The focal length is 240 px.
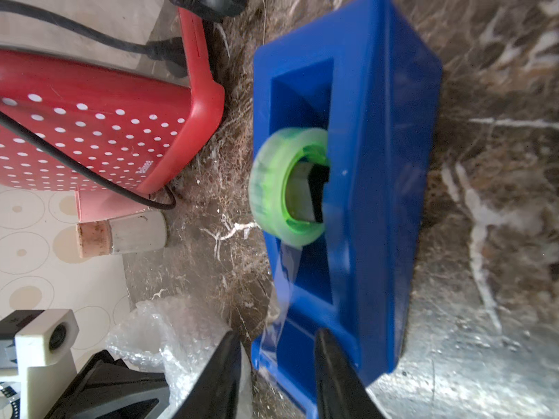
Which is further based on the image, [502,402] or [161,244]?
[161,244]

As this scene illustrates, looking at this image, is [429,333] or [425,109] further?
[429,333]

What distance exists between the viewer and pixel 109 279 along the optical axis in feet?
2.343

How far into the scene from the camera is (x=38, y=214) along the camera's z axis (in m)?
0.648

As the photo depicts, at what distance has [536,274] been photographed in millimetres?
94

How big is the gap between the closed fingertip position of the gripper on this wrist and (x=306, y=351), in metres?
0.024

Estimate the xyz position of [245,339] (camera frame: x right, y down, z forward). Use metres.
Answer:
(-0.036, 0.128, 0.248)

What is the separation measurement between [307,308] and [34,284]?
2.736 feet

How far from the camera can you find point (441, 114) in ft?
0.364

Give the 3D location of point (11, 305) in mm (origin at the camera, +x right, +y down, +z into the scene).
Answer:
(-666, 223, 573)

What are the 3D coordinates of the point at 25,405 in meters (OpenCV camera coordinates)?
(-0.193, 0.139, 0.176)

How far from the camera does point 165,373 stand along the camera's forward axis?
20.6cm

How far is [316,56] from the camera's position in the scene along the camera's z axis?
8.0cm

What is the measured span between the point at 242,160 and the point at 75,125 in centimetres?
13.4

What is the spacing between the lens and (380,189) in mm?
86

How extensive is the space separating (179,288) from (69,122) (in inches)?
10.45

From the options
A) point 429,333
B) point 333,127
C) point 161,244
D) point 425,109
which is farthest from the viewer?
point 161,244

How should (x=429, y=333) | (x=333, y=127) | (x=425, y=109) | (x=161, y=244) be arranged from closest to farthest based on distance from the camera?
(x=333, y=127)
(x=425, y=109)
(x=429, y=333)
(x=161, y=244)

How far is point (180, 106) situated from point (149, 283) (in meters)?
0.422

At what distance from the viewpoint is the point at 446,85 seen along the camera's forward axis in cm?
10.9

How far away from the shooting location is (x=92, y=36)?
17.0 centimetres

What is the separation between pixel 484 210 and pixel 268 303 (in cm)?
17.1

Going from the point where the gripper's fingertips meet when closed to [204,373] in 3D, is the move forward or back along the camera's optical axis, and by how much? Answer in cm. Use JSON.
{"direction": "back", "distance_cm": 2.4}

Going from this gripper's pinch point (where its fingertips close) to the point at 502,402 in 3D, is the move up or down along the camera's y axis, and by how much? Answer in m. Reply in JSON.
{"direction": "down", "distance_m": 0.028}

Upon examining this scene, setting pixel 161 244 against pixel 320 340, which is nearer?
pixel 320 340

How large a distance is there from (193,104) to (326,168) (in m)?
0.170

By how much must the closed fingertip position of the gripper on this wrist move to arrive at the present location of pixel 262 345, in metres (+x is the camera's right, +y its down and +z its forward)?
(-0.008, 0.013, 0.022)
